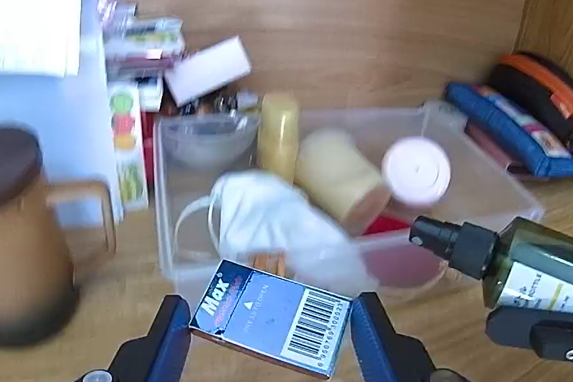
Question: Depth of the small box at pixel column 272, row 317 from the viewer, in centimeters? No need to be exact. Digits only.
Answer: 12

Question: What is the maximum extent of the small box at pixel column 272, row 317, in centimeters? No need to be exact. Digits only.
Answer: 5

